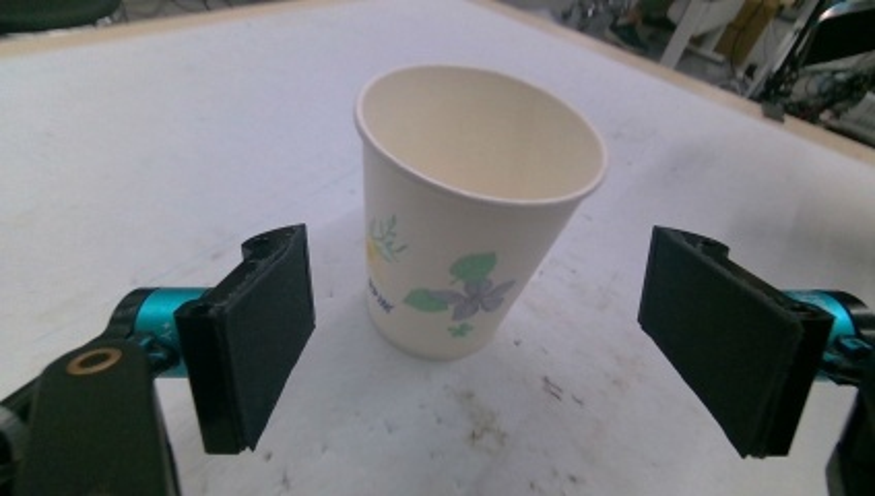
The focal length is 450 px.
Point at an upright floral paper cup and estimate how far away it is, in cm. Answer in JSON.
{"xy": [469, 203], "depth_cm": 10.1}
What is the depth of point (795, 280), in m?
0.235
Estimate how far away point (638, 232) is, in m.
0.240
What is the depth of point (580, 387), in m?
0.163
